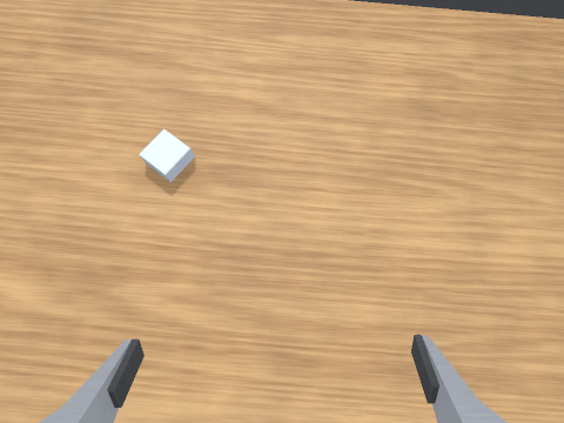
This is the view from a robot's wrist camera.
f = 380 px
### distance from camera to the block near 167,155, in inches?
13.9 inches.

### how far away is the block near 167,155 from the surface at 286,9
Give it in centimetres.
21.9 centimetres.

